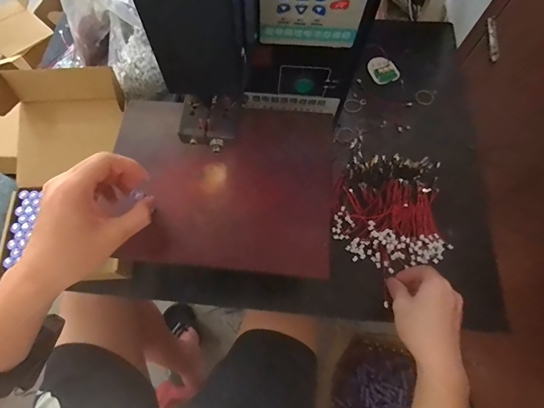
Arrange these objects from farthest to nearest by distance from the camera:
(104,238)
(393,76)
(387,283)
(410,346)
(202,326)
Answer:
(202,326) → (393,76) → (387,283) → (410,346) → (104,238)

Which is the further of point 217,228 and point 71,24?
point 71,24

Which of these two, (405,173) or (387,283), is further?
(405,173)

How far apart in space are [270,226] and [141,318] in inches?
17.37

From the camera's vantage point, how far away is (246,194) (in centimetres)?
39.4

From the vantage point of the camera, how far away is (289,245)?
14.61 inches

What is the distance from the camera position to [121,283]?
0.466 metres

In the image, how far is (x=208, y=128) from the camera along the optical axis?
12.63 inches

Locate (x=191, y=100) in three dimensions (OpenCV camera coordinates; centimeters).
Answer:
(-8.2, -10.5, 32.8)

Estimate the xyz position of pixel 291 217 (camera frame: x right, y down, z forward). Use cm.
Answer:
(2.2, 1.6, 38.5)

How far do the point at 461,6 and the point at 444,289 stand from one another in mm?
1052

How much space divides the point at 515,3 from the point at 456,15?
9.06 inches

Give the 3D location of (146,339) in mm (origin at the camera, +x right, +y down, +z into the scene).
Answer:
(-270, 291, 688)

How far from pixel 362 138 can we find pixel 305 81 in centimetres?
17.6

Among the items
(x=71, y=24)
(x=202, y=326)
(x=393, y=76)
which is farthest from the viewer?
(x=202, y=326)

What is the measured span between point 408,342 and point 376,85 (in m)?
0.438

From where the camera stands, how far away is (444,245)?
50.1 cm

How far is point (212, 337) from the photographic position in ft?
3.454

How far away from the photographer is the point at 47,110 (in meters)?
0.457

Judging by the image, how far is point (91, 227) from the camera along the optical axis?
275 mm

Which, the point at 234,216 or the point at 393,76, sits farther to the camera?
the point at 393,76

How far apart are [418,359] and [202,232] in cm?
26.8

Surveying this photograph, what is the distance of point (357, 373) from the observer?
100.3 cm
